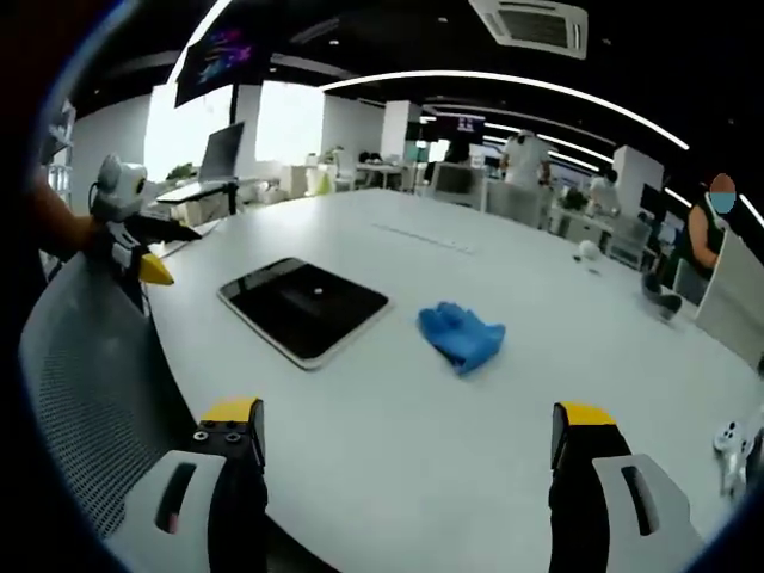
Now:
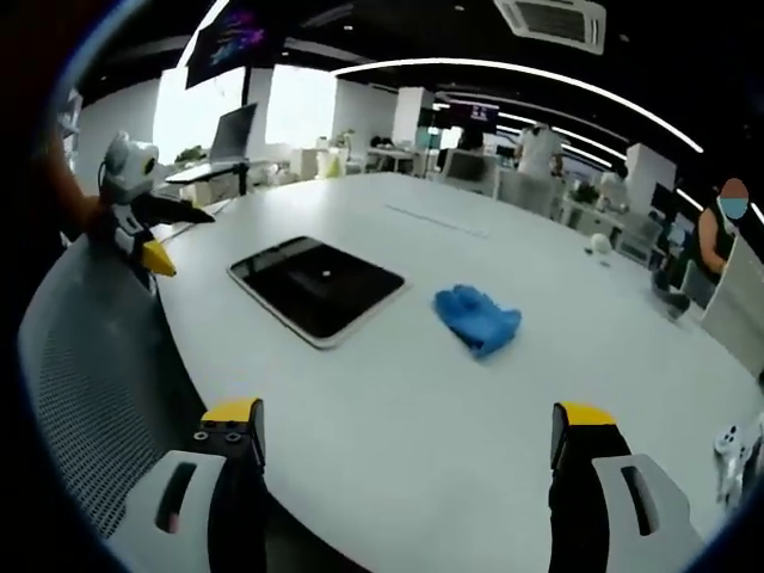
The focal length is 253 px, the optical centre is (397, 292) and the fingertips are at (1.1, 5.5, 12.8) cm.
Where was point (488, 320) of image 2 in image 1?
[472, 337]
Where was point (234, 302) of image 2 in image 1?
[225, 324]
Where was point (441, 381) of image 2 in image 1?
[424, 399]
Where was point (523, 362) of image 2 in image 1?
[510, 375]
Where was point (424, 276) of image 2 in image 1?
[408, 294]
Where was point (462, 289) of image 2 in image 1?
[445, 307]
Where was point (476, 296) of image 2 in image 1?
[460, 314]
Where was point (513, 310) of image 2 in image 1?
[498, 325]
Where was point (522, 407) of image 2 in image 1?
[508, 422]
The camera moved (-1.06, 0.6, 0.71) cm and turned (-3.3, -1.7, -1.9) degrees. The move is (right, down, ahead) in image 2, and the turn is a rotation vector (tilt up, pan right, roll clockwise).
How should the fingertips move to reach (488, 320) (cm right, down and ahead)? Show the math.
In image 1: (472, 337)
Lens distortion: too large to triangulate
Depth by eye ≈ 26.8 cm
Right of the camera ≈ 10.1 cm
Down from the camera ≈ 3.1 cm
From the fingertips = (right, down, depth) - fingertips = (10.1, 3.1, 26.8) - (1.1, 5.5, 12.8) = (9.0, -2.4, 14.0) cm
Would closing now pinch that exact spot? no
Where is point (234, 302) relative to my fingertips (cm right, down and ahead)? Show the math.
In image 1: (225, 324)
Lens distortion: too large to triangulate
Depth by eye ≈ 26.7 cm
Right of the camera ≈ -20.3 cm
Down from the camera ≈ 1.2 cm
From the fingertips = (right, down, depth) - fingertips = (-20.3, 1.2, 26.7) - (1.1, 5.5, 12.8) = (-21.4, -4.3, 13.9) cm
Would closing now pinch that exact spot? no
